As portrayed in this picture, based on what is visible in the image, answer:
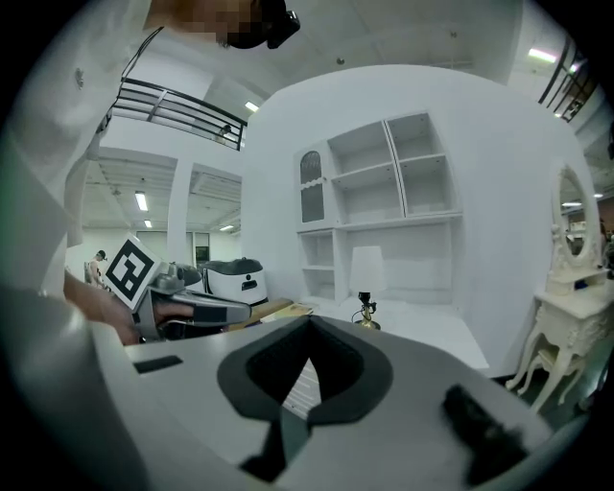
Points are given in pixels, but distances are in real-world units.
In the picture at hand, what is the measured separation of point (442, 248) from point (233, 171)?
105.36 inches

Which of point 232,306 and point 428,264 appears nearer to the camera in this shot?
point 232,306

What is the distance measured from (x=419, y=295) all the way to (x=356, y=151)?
45.60 inches

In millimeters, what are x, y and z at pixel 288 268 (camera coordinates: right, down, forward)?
(-204, 252, 1431)

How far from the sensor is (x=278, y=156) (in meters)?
1.541

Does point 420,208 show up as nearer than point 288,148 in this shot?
Yes

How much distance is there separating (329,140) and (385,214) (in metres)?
0.662

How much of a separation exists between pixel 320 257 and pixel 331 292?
11.76 inches

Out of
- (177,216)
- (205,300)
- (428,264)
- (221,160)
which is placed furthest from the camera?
(221,160)

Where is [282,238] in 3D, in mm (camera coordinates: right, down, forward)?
(-270, -58, 1480)

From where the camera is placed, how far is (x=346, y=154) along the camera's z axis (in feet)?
3.506

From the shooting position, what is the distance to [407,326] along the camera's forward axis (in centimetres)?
55.2

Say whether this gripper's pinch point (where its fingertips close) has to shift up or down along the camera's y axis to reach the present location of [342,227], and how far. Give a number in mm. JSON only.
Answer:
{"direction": "up", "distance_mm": 155}

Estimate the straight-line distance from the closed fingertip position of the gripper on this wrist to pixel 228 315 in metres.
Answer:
0.117

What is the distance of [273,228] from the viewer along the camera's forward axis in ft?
5.135

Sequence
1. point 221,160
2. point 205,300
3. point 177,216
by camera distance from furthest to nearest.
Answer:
point 221,160 → point 177,216 → point 205,300

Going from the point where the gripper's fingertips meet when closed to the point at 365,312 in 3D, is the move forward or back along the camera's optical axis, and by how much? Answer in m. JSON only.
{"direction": "forward", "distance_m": 0.476}

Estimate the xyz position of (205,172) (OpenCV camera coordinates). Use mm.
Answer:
(-1567, -1096, 1803)

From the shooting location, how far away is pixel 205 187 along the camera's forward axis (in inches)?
98.85

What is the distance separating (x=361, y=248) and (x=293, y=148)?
1.415m

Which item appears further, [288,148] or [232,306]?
[288,148]

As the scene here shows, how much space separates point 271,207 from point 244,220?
621 mm

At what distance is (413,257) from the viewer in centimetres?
82.0

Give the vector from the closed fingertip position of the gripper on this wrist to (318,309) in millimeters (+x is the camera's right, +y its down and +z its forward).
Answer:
(72, 355, 748)

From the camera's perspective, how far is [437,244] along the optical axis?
730mm

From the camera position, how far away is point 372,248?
0.539 m

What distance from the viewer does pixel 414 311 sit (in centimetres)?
67.6
